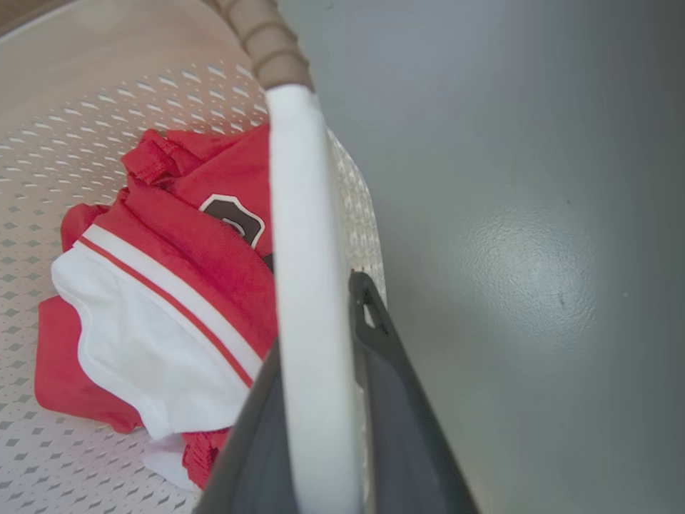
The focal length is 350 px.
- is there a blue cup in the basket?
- no, there's no blue cup in there.
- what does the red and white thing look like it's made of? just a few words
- soft fabric
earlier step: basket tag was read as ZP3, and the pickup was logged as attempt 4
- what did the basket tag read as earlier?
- the basket tag was read as ZP3.
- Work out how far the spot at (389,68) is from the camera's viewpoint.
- Approximately 0.209 metres.
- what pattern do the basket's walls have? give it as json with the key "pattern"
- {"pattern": "rows of small holes"}
